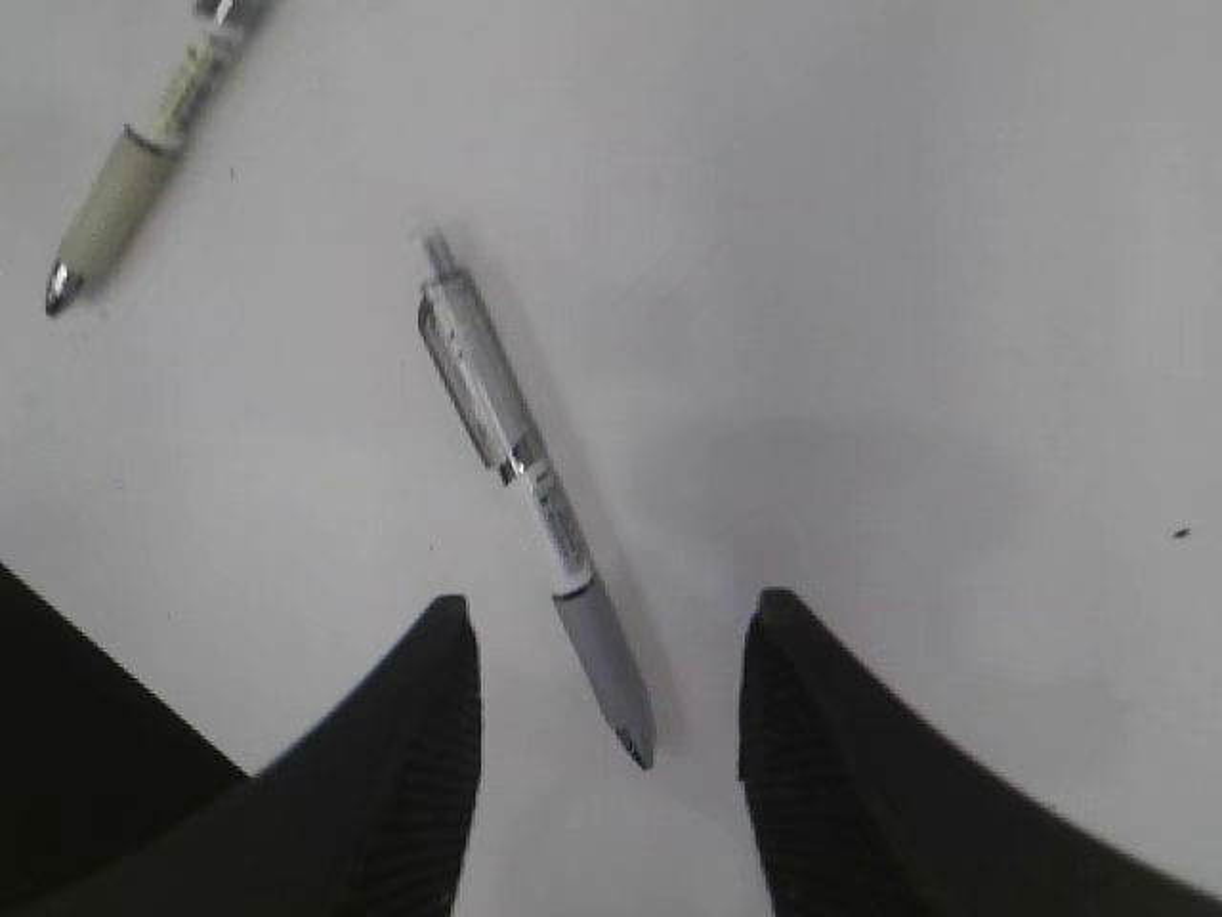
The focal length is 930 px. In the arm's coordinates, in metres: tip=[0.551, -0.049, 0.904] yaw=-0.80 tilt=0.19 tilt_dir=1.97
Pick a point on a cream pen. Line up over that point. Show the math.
Cream pen: at (144, 165)
Spot straight below the gripper: (677, 370)
Offset right in the image ≈ -0.127 m
Offset up in the image ≈ 0.044 m
Image right, in the arm's axes = (cos(yaw), sin(yaw)) = (cos(-0.80), sin(-0.80)) = (0.697, -0.717)
Image up, in the arm's axes = (-sin(yaw), cos(yaw)) = (0.717, 0.697)
Move = offset right · image right + offset up · image up = -0.127 · (0.697, -0.717) + 0.044 · (0.717, 0.697) = (-0.057, 0.122) m
Target = tip + move = (0.551, -0.049) + (-0.057, 0.122) = (0.494, 0.073) m
Length of the move = √((-0.057)² + 0.122²) = 0.135 m
Already lined up (within 0.02 m)? 0.135 ≥ 0.02, so no
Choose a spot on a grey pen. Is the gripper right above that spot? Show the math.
Grey pen: at (516, 442)
Spot straight below the gripper: (677, 370)
Offset right in the image ≈ -0.039 m
Offset up in the image ≈ -0.020 m
Image right, in the arm's axes = (cos(yaw), sin(yaw)) = (cos(-0.80), sin(-0.80)) = (0.697, -0.717)
Image up, in the arm's axes = (-sin(yaw), cos(yaw)) = (0.717, 0.697)
Move = offset right · image right + offset up · image up = -0.039 · (0.697, -0.717) + (-0.020) · (0.717, 0.697) = (-0.042, 0.014) m
Target = tip + move = (0.551, -0.049) + (-0.042, 0.014) = (0.509, -0.035) m
Length of the move = √((-0.042)² + 0.014²) = 0.044 m
Lined up (within 0.02 m)? 0.044 ≥ 0.02, so no
